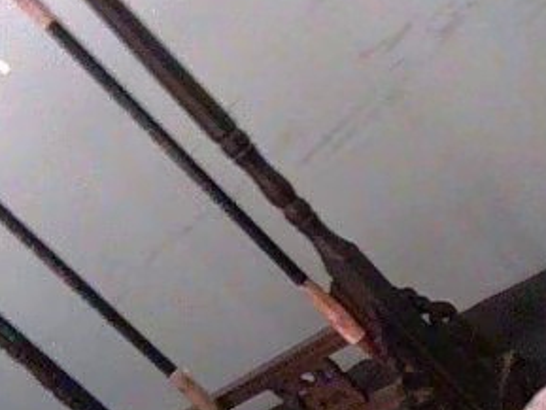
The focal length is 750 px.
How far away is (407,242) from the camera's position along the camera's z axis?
1.729ft

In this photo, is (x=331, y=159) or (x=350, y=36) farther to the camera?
(x=331, y=159)

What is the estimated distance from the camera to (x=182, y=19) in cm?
50.4

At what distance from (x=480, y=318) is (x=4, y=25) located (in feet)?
1.32

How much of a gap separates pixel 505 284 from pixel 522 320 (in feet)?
0.19

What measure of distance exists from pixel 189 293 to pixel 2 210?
27.0 cm

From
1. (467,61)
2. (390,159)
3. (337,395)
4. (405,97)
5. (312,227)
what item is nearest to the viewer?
(312,227)

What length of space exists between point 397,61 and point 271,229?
0.18 metres

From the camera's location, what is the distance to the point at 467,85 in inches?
17.41

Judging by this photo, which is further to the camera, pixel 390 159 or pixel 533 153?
pixel 390 159

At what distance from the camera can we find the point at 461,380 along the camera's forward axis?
1.146 ft

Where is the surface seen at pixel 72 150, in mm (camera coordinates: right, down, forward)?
(-157, -43, 620)

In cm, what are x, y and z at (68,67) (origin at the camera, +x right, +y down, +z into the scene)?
(-14.6, -10.0, 57.3)

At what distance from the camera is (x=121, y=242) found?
659 mm

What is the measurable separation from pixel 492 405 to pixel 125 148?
13.96 inches

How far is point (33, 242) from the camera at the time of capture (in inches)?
16.21

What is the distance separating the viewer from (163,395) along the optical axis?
76.9 cm

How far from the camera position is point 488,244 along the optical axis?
497 millimetres

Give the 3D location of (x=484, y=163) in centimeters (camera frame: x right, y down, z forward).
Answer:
(13.5, -2.7, 46.5)

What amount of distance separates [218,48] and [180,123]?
74 millimetres

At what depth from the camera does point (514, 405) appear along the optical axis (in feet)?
1.20

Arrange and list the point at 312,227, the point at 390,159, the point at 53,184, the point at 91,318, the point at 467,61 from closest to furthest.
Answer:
the point at 312,227, the point at 467,61, the point at 390,159, the point at 53,184, the point at 91,318

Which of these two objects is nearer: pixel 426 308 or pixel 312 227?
pixel 312 227
